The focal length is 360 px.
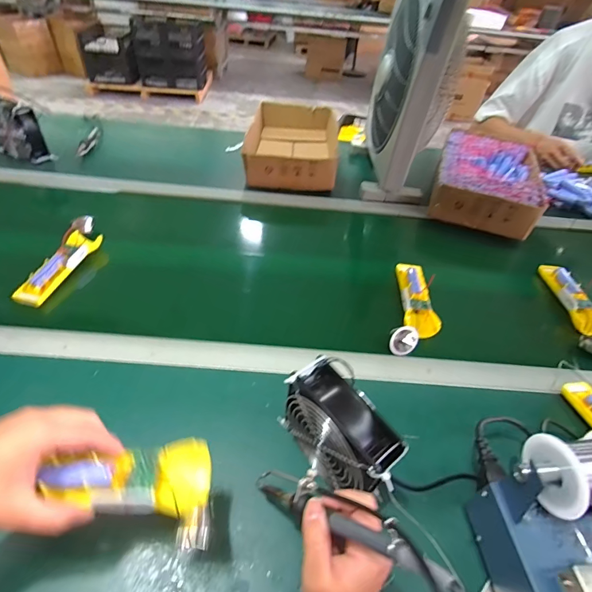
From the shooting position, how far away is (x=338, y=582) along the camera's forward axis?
0.868 ft

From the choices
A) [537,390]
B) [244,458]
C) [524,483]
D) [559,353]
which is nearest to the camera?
[524,483]

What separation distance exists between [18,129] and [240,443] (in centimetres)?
87.2

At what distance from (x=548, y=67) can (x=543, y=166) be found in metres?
0.303

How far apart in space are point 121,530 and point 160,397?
0.482 ft

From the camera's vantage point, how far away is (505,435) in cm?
43.3

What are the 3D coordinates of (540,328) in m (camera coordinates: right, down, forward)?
(0.444, 0.059, 0.650)

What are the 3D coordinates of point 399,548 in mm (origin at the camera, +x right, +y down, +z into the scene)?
(68, 166, 235)

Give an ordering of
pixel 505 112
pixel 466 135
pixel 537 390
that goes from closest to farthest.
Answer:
pixel 537 390 → pixel 466 135 → pixel 505 112

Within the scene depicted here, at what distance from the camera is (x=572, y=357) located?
1.889ft

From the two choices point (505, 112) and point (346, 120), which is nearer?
point (505, 112)

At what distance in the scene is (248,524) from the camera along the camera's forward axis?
1.200 ft

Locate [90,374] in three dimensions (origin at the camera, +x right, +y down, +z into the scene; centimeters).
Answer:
(-26.7, 10.2, 46.5)

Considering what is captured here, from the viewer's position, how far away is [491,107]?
1141 mm

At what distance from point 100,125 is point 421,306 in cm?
103.1

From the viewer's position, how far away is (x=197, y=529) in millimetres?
300

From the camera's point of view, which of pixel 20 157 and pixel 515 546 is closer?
pixel 515 546

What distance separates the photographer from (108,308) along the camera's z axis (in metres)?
0.855

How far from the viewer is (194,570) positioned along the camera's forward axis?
1.101 ft

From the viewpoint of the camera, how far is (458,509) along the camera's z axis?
387 mm

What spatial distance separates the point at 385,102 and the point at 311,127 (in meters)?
0.333

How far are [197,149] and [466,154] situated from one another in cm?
73.8
